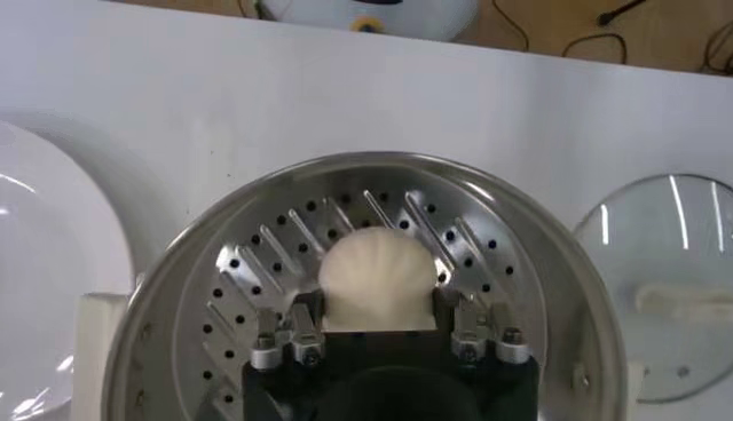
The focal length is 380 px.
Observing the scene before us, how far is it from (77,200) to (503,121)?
456 millimetres

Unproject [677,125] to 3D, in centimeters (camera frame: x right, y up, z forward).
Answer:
(36.7, 10.9, 44.4)

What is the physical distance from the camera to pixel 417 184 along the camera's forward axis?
0.267 m

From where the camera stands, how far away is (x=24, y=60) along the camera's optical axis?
0.367 meters

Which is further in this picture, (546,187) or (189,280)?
(546,187)

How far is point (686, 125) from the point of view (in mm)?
445

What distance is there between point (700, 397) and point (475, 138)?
0.455m

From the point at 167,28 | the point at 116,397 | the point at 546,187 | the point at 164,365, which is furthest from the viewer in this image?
the point at 546,187

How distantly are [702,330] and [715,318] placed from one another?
3.74 inches

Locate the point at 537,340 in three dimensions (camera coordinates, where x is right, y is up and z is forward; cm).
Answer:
(13.3, -9.7, 29.6)

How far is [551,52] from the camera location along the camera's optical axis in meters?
1.112

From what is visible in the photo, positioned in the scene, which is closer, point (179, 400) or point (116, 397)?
point (116, 397)

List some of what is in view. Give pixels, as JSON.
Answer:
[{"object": "baozi", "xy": [377, 278]}]

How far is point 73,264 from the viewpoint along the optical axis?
1.285 feet

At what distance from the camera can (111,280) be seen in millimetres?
385

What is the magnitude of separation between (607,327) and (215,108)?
0.389 metres

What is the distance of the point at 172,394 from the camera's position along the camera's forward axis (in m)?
0.259

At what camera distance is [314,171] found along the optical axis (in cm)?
19.5
